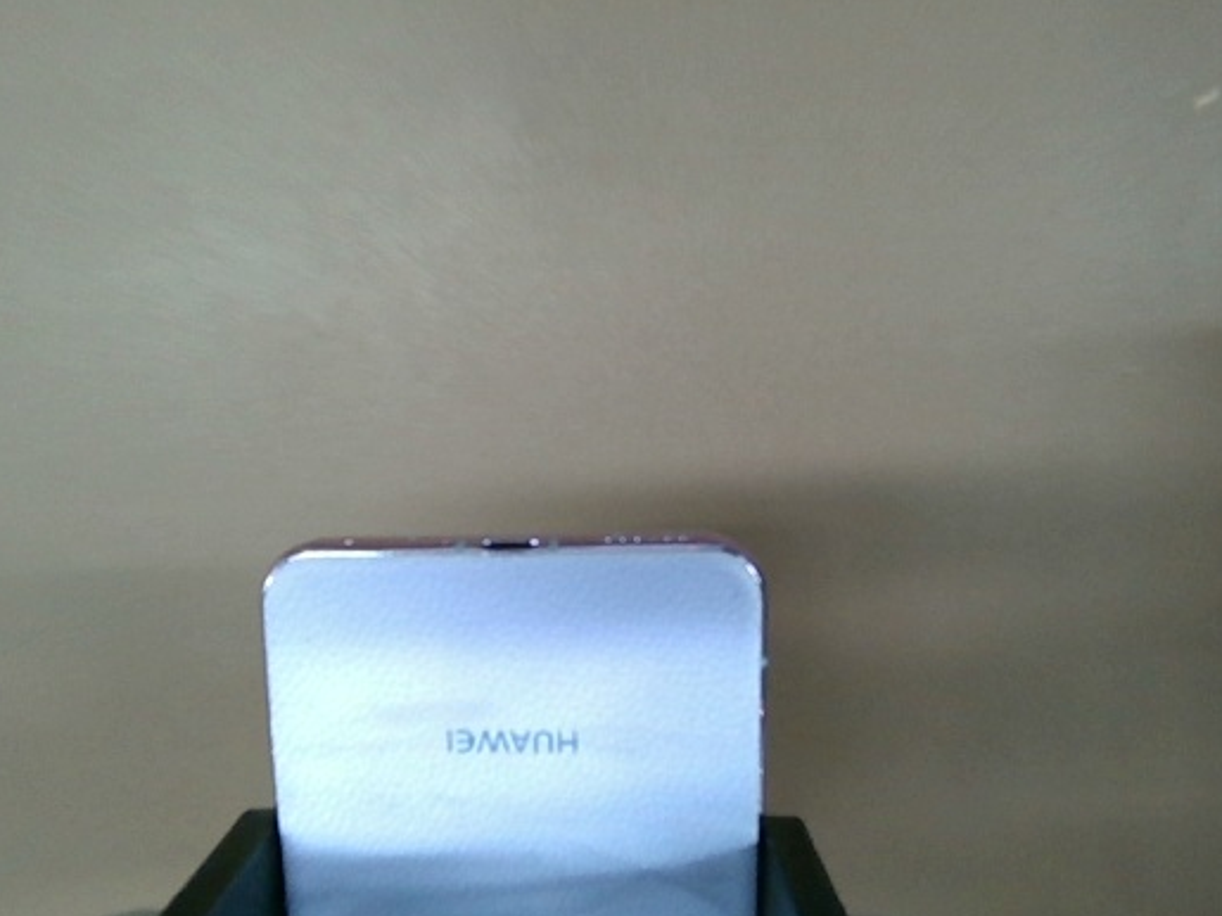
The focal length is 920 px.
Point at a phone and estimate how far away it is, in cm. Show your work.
Position in the image: (516, 724)
Edges: (278, 802), (760, 802)
Apparent span = 760 - 278 = 482 px
Physical span ≈ 7.4 cm
Distance = focal length × physical span / apparent span = 920 × 7.4 / 482 = 14.1 cm
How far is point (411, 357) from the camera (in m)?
0.255
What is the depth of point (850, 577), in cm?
27.0
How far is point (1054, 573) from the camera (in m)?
0.272
